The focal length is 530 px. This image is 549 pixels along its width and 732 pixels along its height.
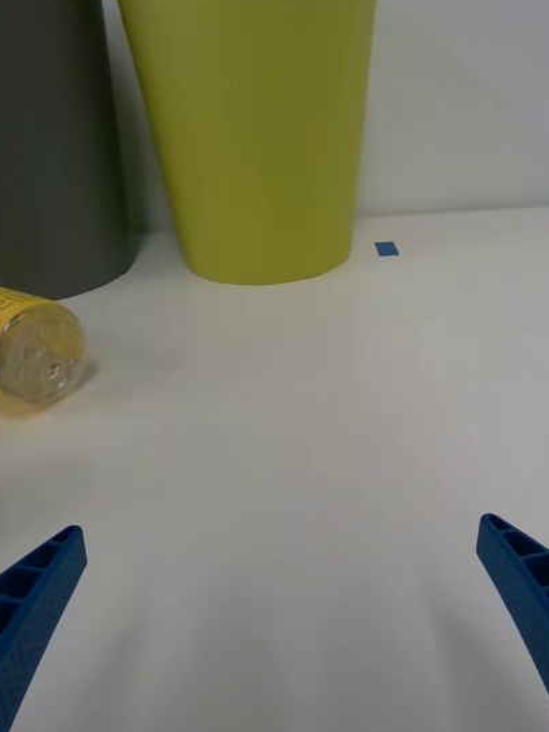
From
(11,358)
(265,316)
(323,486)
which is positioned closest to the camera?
(323,486)

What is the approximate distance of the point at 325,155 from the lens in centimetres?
40.8

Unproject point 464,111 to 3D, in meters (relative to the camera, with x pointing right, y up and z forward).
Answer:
(0.194, 0.259, 0.541)

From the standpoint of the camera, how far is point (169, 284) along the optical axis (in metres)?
0.47

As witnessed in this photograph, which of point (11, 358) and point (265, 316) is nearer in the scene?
point (11, 358)

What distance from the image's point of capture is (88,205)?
1.427 feet

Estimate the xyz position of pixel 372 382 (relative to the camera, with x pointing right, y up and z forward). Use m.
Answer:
(0.059, -0.010, 0.318)

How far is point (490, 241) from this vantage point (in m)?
0.51

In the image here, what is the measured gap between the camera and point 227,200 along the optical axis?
16.29 inches

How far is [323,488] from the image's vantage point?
0.808 ft

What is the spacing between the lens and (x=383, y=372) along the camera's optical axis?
327 mm

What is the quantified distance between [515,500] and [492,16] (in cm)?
47.8

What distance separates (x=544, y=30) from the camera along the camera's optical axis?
19.86 inches

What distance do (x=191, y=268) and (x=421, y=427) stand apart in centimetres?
28.3

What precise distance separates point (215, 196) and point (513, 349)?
0.803ft

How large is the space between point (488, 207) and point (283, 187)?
12.02 inches

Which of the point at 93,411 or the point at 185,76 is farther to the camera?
the point at 185,76

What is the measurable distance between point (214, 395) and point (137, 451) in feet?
0.20

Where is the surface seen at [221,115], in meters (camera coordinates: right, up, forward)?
(-0.037, 0.176, 0.377)

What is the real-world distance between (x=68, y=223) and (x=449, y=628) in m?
0.39

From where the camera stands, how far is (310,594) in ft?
0.65

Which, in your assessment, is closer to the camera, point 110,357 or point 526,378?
point 526,378

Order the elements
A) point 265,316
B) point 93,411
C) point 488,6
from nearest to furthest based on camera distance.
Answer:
point 93,411, point 265,316, point 488,6
